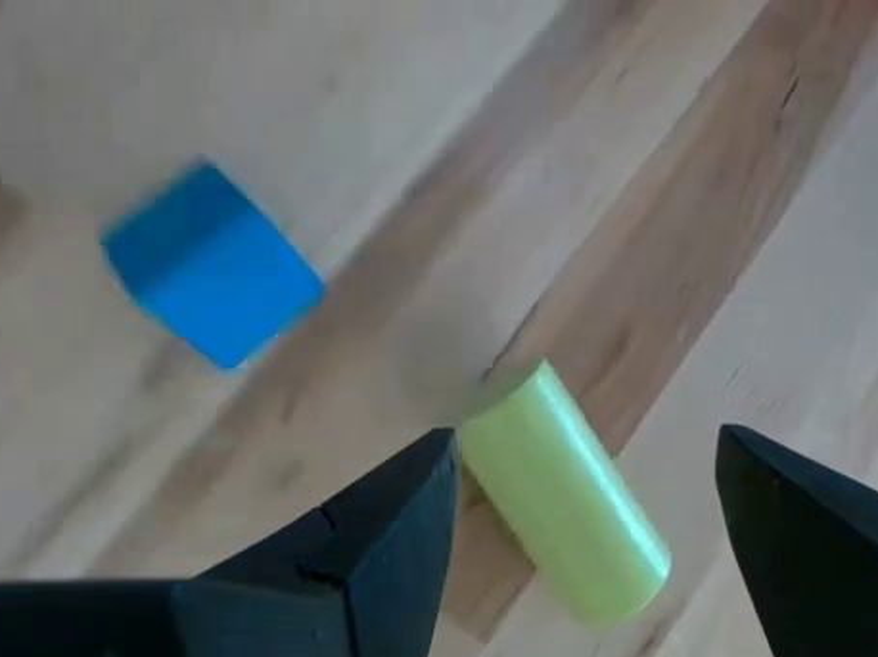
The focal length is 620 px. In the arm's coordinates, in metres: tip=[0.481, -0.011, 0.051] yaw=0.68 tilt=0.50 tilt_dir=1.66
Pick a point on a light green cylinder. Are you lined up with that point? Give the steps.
Light green cylinder: at (562, 497)
Where the gripper would land: (540, 435)
Gap right in the picture ~ 0.006 m
Gap up in the picture ~ -0.015 m
Picture right, in the arm's axes = (cos(yaw), sin(yaw)) = (cos(0.68), sin(0.68)) = (0.778, 0.629)
Picture up, in the arm's axes = (-sin(yaw), cos(yaw)) = (-0.629, 0.778)
Move = gap right * picture right + gap up * picture up = 0.006 * (0.778, 0.629) + (-0.015) * (-0.629, 0.778) = (0.014, -0.008) m
Goal = tip + move = (0.481, -0.011) + (0.014, -0.008) = (0.495, -0.019) m
Length of the move = sqrt(0.014**2 + (-0.008)**2) = 0.016 m
Lined up (within 0.02 m)? 0.016 < 0.02, so yes
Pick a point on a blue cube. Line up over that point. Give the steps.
Blue cube: at (209, 263)
Where the gripper would land: (540, 435)
Gap right in the picture ~ -0.070 m
Gap up in the picture ~ 0.036 m
Picture right, in the arm's axes = (cos(yaw), sin(yaw)) = (cos(0.68), sin(0.68)) = (0.778, 0.629)
Picture up, in the arm's axes = (-sin(yaw), cos(yaw)) = (-0.629, 0.778)
Move = gap right * picture right + gap up * picture up = -0.070 * (0.778, 0.629) + 0.036 * (-0.629, 0.778) = (-0.077, -0.016) m
Goal = tip + move = (0.481, -0.011) + (-0.077, -0.016) = (0.404, -0.027) m
Length of the move = sqrt((-0.077)**2 + (-0.016)**2) = 0.079 m
Lined up before the move (within 0.02 m)? 0.079 >= 0.02, so no
